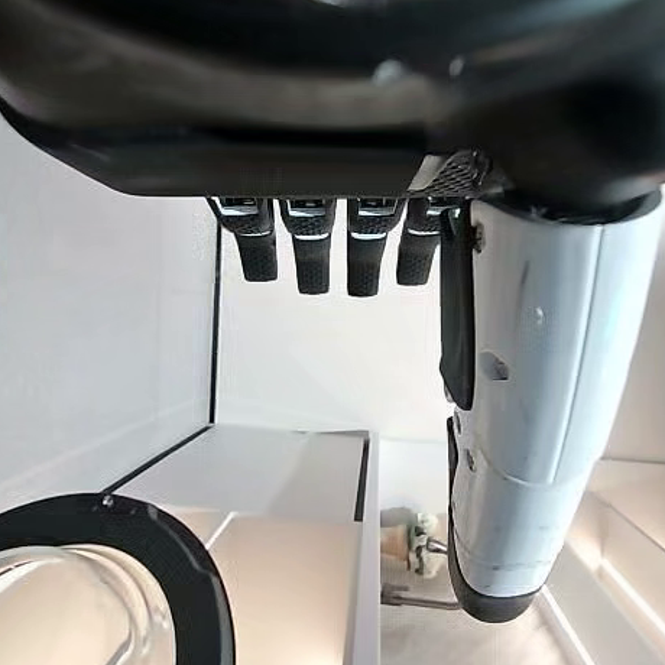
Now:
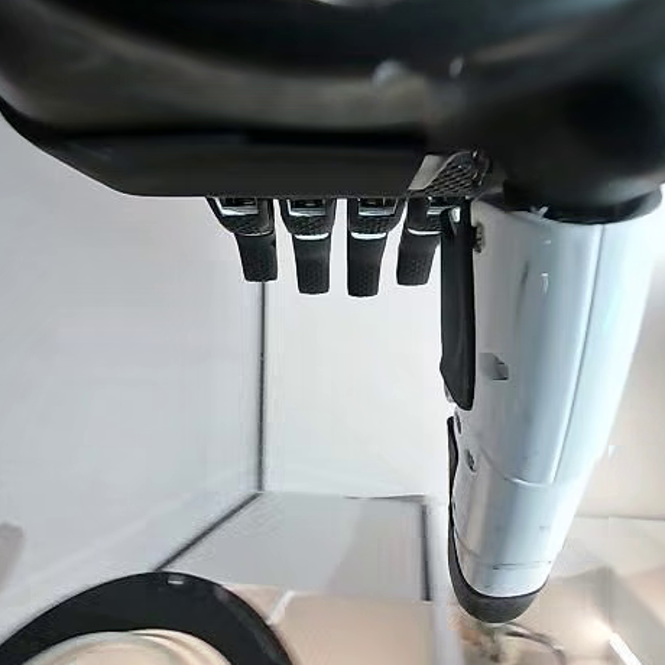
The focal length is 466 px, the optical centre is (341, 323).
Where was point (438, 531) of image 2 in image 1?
[377, 461]
